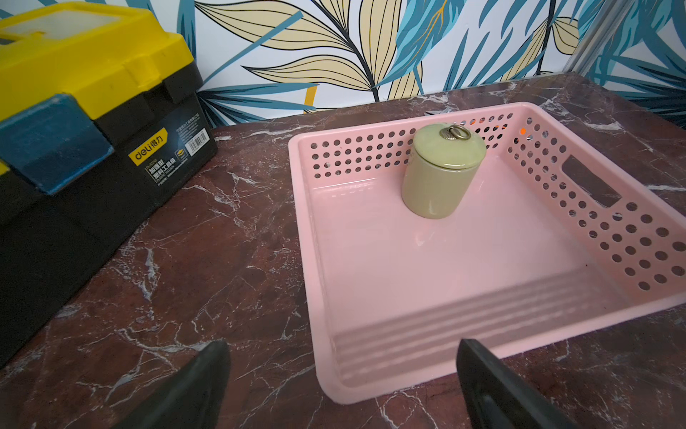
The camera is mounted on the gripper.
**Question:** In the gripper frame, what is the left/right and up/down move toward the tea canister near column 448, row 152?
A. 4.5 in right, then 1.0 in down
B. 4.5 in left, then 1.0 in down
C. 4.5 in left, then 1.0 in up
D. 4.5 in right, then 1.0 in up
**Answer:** D

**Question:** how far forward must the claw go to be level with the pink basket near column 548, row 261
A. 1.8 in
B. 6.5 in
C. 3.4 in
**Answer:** B

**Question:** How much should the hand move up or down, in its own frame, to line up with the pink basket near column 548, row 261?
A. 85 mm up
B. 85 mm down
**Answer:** B

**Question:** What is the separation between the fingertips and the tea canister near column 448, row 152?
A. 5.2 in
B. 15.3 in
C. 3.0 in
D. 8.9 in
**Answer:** D

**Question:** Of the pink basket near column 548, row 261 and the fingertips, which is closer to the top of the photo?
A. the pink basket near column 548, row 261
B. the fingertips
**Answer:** A

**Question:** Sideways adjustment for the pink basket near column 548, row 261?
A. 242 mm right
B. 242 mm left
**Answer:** A

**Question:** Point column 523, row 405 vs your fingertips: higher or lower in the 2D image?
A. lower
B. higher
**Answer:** A

